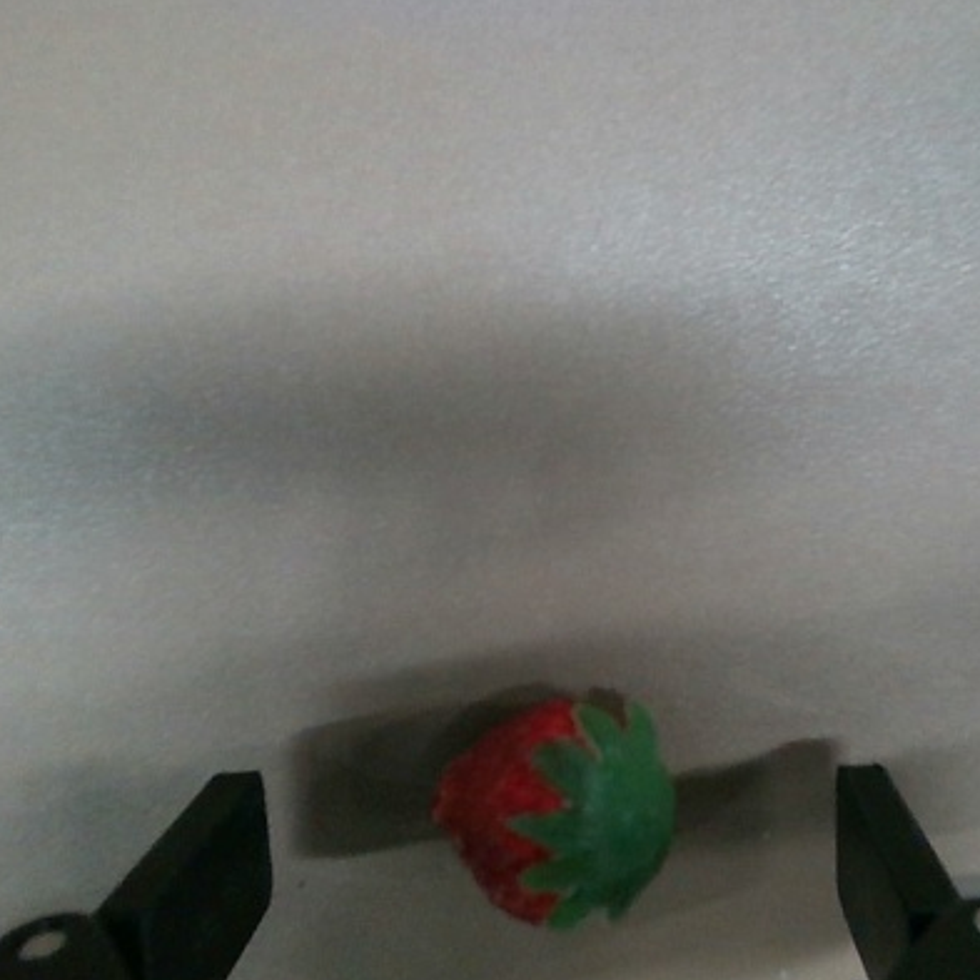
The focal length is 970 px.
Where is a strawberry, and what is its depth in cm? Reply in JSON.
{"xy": [552, 809], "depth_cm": 13.4}
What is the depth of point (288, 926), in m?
0.158
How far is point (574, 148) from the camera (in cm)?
14.9
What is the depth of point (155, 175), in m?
0.148
